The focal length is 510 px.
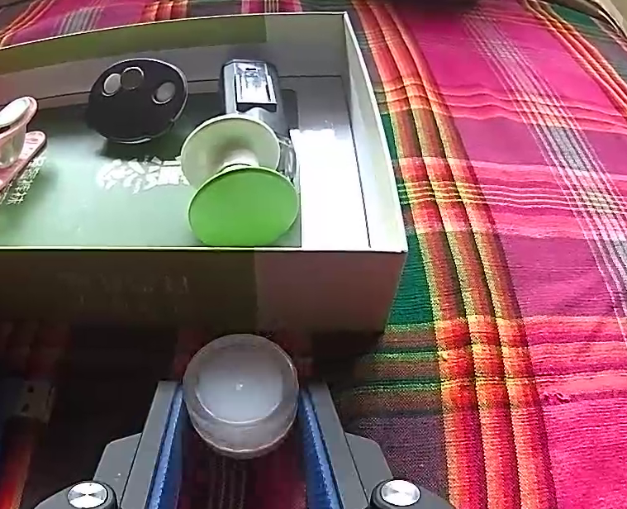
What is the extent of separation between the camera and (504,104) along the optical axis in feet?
0.773

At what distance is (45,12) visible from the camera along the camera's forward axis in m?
0.340

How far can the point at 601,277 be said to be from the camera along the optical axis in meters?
0.163

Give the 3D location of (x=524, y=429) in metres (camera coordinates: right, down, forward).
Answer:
(0.060, 0.047, 0.128)

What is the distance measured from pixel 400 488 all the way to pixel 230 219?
0.317 feet

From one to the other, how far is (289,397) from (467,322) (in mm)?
65

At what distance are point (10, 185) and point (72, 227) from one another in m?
0.047

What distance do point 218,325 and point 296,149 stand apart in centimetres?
8.8

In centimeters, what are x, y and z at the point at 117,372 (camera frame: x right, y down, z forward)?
(-5.6, 3.4, 13.6)

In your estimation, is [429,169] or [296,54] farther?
[296,54]

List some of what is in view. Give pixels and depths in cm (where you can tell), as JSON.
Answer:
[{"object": "small clear jar", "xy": [240, 394]}, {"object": "green box", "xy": [92, 287], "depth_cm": 12.8}]

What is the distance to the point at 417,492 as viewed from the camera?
8.1 centimetres

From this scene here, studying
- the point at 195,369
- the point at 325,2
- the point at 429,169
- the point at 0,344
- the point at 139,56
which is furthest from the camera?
the point at 325,2

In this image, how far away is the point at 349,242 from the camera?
0.170 m

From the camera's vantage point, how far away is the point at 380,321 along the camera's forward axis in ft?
0.474

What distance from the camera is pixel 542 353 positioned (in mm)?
143

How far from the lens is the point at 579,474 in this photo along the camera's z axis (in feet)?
0.384

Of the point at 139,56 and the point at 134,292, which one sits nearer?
the point at 134,292
